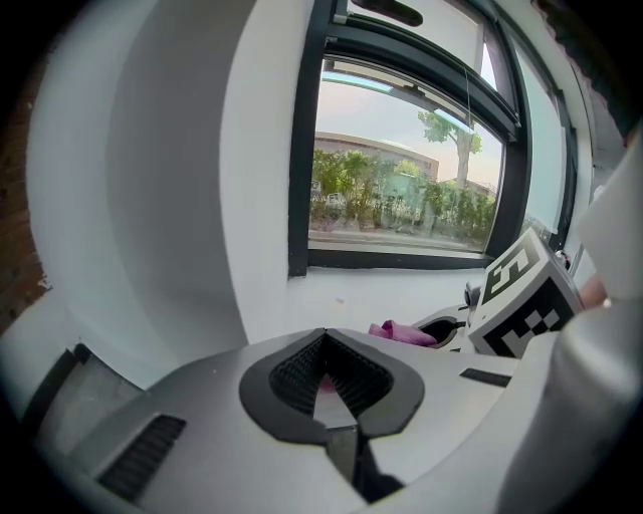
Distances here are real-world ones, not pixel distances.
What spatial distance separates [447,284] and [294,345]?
489 mm

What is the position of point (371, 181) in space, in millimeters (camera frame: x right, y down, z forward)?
(146, -228, 424)

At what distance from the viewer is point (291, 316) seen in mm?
253

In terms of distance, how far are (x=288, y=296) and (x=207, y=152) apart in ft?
0.926

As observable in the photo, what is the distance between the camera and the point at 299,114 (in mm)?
219

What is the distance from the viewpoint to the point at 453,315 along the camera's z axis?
138 mm

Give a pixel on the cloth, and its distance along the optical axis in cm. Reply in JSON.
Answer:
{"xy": [402, 332], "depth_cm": 13.8}

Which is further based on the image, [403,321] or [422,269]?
[422,269]

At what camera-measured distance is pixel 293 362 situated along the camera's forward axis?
6.8 centimetres

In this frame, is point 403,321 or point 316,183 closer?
point 403,321

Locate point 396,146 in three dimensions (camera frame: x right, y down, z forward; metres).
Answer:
(0.225, -0.339, 0.382)

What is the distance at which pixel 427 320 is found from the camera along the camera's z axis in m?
0.168

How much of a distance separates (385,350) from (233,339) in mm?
97

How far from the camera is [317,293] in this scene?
12.34 inches

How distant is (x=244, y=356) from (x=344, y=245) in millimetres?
390

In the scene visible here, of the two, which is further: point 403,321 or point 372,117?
point 372,117

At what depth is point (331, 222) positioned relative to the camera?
46.1 cm

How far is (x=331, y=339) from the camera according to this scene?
9.3cm
